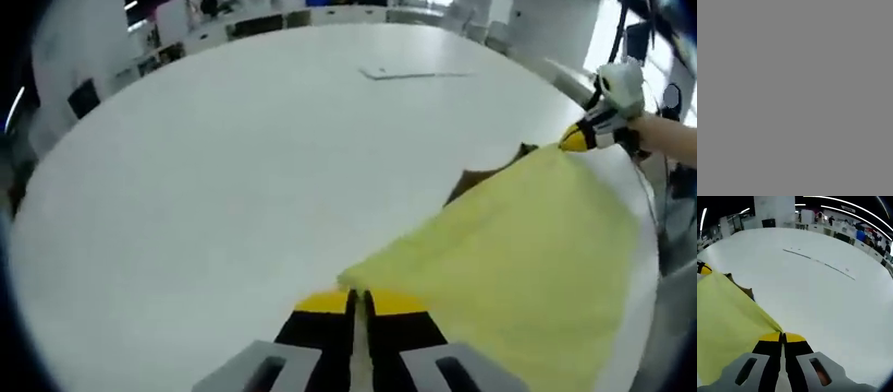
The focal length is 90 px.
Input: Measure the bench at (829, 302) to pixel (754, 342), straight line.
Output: 153 millimetres
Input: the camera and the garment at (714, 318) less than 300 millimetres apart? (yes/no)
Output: yes
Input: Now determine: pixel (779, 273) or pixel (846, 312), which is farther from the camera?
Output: pixel (779, 273)
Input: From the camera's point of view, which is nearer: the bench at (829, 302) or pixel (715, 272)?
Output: the bench at (829, 302)
